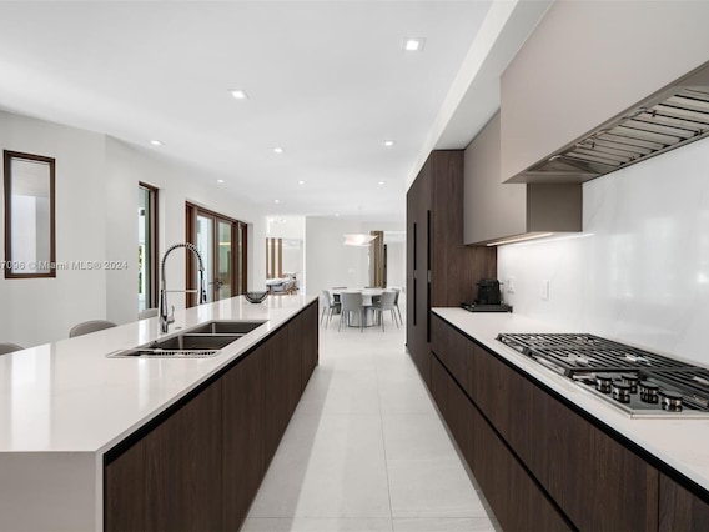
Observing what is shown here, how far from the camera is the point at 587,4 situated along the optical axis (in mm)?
1322

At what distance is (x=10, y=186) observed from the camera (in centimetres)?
407

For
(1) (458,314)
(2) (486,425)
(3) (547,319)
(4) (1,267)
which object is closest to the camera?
(2) (486,425)

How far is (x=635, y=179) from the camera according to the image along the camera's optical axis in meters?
1.78

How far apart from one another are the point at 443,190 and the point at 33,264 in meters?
4.30

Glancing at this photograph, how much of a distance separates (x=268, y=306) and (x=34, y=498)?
2909mm

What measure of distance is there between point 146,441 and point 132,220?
457 cm

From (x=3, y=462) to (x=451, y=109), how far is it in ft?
10.2

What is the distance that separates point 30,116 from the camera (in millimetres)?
4073

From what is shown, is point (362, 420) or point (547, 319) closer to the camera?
point (547, 319)

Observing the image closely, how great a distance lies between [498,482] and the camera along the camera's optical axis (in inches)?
69.8

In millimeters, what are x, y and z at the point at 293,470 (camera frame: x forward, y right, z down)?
(2463, -374, 1274)

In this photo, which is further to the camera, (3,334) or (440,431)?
(3,334)

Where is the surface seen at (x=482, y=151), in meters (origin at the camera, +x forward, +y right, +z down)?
(3.14, 1.04, -0.93)

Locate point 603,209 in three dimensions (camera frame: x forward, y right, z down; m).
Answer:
(2.04, 1.32, -0.30)

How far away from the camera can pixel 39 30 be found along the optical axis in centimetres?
248

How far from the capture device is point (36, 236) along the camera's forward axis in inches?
167

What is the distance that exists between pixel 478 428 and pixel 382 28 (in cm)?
236

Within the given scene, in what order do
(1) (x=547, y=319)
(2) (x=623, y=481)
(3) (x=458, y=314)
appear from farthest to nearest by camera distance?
(3) (x=458, y=314) > (1) (x=547, y=319) > (2) (x=623, y=481)

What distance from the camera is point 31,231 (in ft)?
13.8

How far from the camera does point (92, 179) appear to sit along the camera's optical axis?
4410 mm

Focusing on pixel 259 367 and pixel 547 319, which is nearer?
pixel 259 367

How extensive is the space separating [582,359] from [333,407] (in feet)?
8.09
